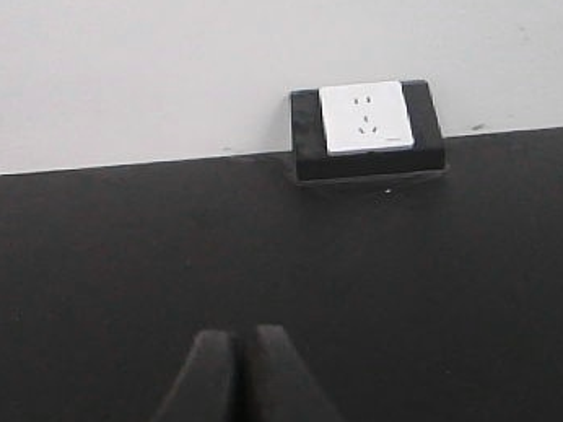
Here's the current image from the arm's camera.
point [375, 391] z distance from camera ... 19.4 in
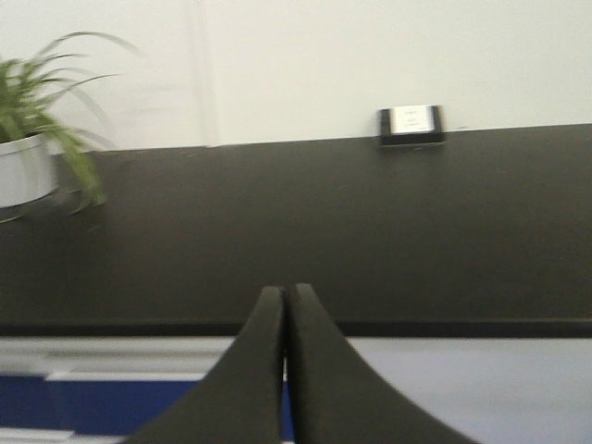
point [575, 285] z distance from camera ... 20.2 in
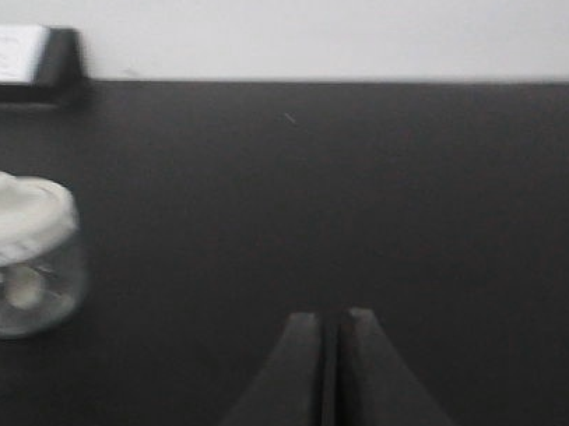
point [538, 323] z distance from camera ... 17.1 in
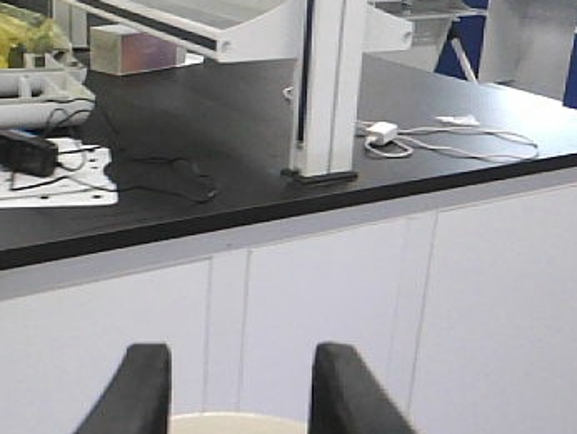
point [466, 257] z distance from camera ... 52.8 in
